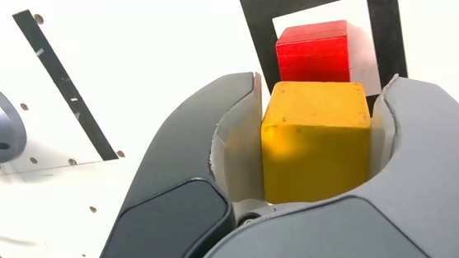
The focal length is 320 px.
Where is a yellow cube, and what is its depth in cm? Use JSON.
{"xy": [317, 143], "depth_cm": 11.3}
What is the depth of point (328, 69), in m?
0.184
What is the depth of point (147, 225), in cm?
6.6
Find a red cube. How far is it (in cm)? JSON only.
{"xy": [314, 49], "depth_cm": 18.2}
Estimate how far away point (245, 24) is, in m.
0.224
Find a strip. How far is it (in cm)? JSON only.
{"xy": [62, 85], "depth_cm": 28.6}
